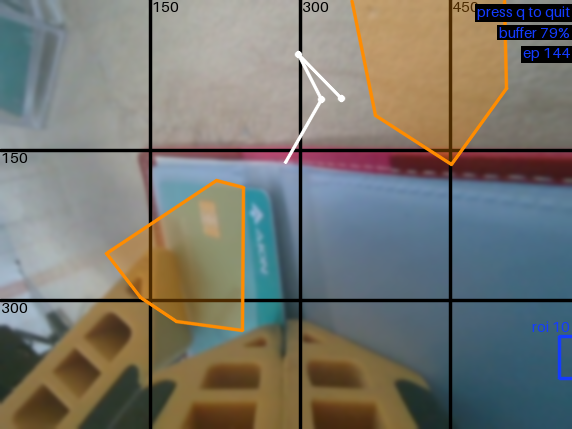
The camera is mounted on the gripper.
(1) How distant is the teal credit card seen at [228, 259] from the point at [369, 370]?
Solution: My estimate is 5.1 cm.
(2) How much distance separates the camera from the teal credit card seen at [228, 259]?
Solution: About 10.2 cm.
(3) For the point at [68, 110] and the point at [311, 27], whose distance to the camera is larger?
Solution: The point at [68, 110], by depth.
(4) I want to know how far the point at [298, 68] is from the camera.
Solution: Depth: 7.4 cm.
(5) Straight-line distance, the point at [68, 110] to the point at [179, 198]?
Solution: It's about 11.5 cm.
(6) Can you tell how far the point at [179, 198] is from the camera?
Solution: The depth is 11.2 cm.
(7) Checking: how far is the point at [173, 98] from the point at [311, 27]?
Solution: Approximately 5.7 cm.
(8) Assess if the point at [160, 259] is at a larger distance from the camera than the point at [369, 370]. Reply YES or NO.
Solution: YES
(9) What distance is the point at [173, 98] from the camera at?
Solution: Maybe 11.0 cm.
